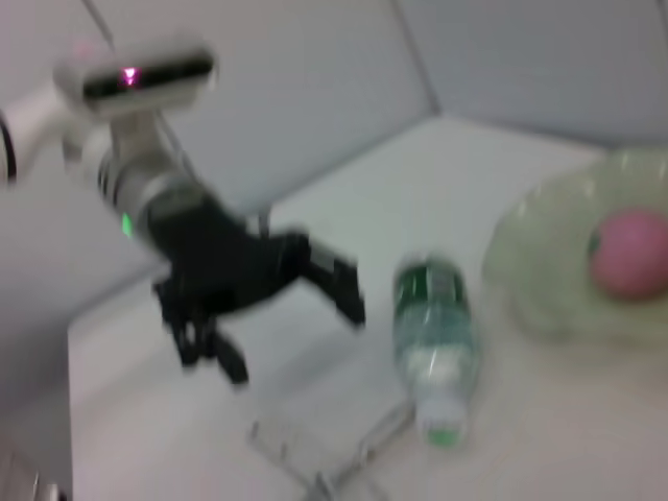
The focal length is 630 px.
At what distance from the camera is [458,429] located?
384mm

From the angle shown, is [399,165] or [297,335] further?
[399,165]

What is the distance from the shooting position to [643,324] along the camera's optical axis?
0.431 m

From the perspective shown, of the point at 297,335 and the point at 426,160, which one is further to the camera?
the point at 426,160

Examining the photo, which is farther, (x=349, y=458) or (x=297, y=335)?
(x=297, y=335)

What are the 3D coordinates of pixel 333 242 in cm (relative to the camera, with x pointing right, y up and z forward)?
(-0.8, 1.1, 71.2)

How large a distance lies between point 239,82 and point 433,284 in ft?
1.522

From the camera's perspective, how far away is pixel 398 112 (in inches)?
36.02

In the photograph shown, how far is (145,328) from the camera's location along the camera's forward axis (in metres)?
0.717

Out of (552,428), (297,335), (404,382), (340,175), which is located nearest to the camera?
(552,428)

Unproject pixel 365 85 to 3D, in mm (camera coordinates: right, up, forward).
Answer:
(35, 232, 879)

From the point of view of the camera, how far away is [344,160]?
91.3 centimetres

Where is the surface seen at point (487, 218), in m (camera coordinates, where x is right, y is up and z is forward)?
(0.145, 0.033, 0.624)

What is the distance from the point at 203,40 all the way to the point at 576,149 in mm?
454

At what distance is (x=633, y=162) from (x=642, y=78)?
10.9cm

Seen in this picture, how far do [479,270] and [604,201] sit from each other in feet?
0.379

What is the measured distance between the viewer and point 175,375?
0.609m

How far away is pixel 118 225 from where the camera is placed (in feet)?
2.662

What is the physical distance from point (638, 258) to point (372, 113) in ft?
1.766

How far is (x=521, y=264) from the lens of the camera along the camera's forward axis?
48.0cm

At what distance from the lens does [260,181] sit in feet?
2.876

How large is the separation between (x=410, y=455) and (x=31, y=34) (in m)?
0.603

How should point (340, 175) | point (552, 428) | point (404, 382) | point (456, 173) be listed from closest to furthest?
point (552, 428) < point (404, 382) < point (456, 173) < point (340, 175)
